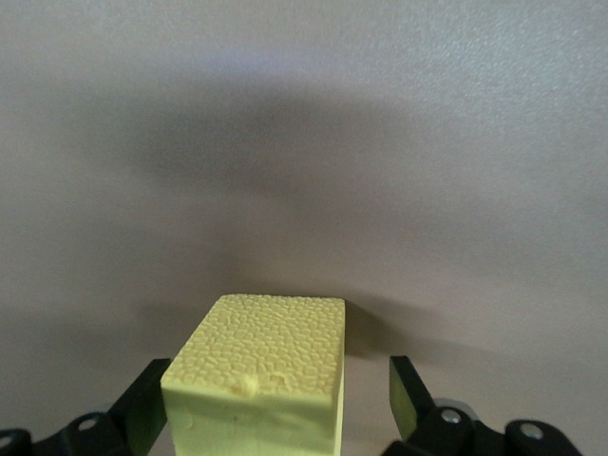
- Which is the more distant of the spot at pixel (x=143, y=155) and the spot at pixel (x=417, y=63)? Answer in a sentence.
- I'd go with the spot at pixel (x=143, y=155).
- Which is the more distant of the spot at pixel (x=291, y=124) and the spot at pixel (x=537, y=405)? Answer in a sentence.
- I'd go with the spot at pixel (x=537, y=405).
- Which is the more distant of the spot at pixel (x=46, y=421) and the spot at pixel (x=185, y=180)? Answer in a sentence.
- I'd go with the spot at pixel (x=46, y=421).
